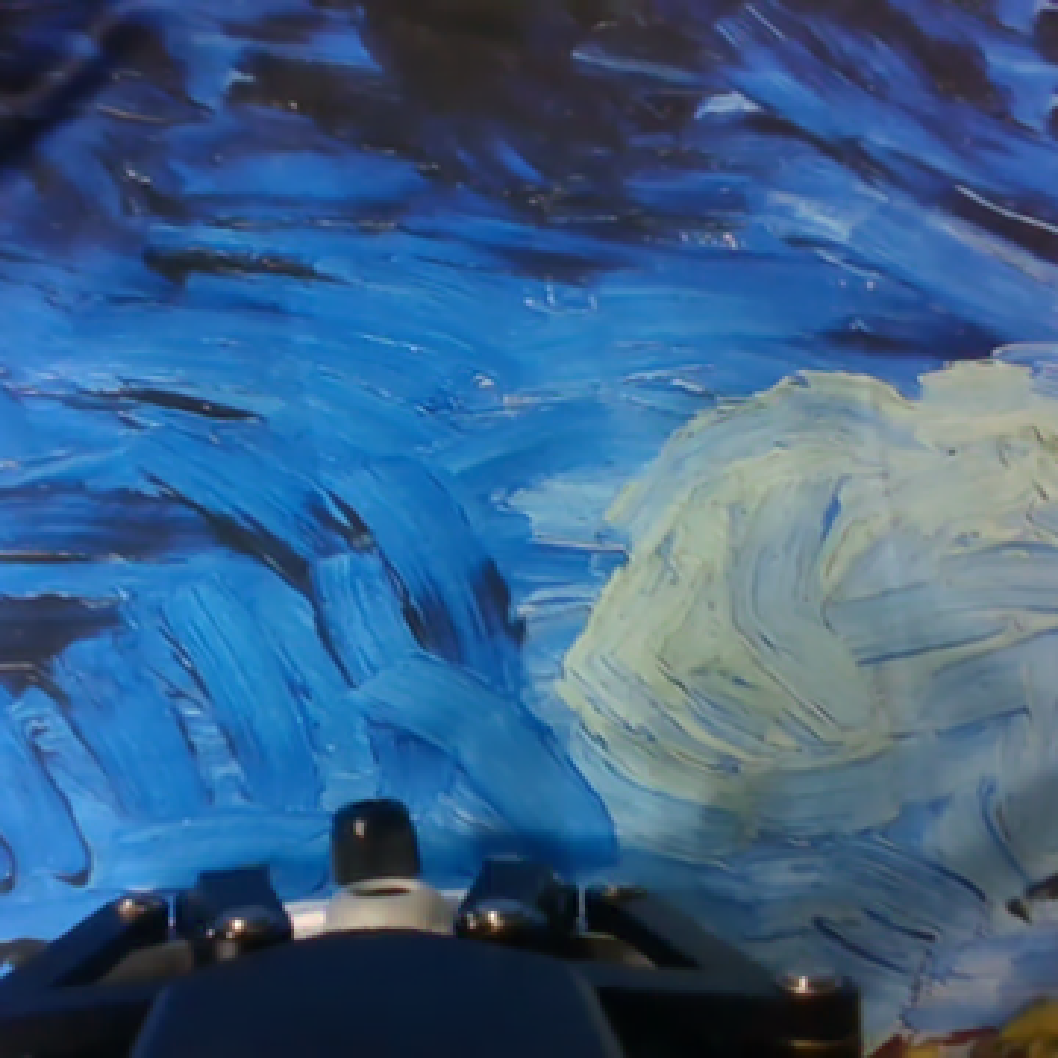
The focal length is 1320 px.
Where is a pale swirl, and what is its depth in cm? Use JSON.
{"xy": [891, 636], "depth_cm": 43.1}
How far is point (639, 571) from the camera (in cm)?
43.0
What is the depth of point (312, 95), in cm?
43.5
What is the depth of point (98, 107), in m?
0.429
